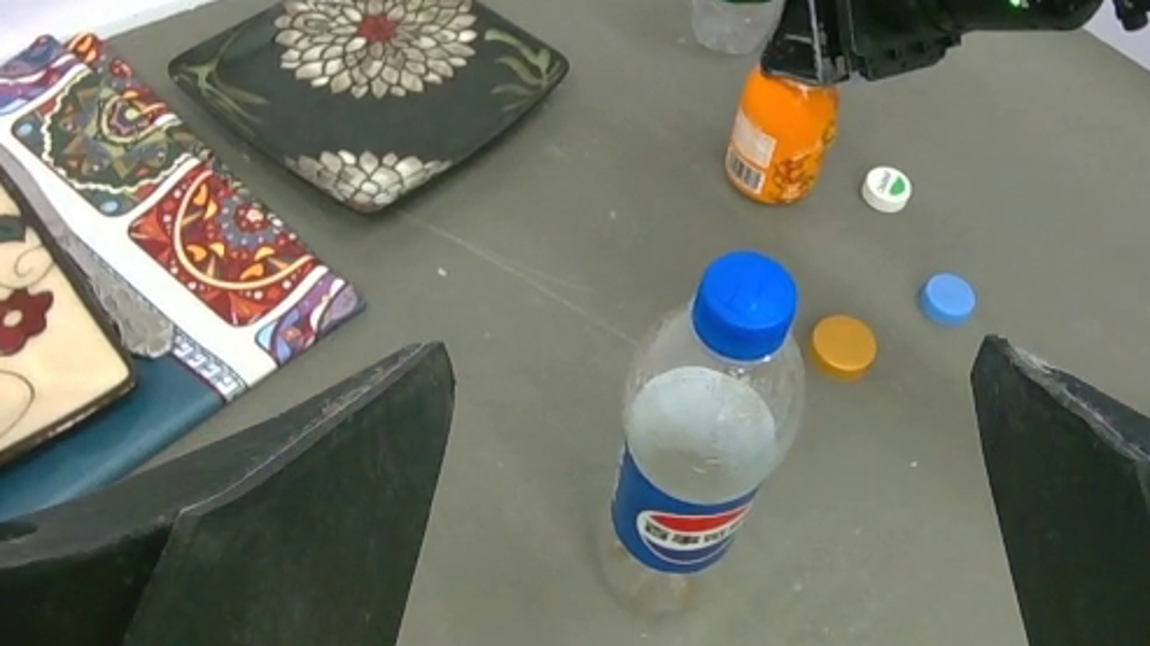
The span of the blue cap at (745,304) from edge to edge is thirty millimetres.
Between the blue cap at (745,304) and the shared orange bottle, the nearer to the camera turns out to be the blue cap.
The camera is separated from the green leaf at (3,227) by four hundred ninety-three millimetres.
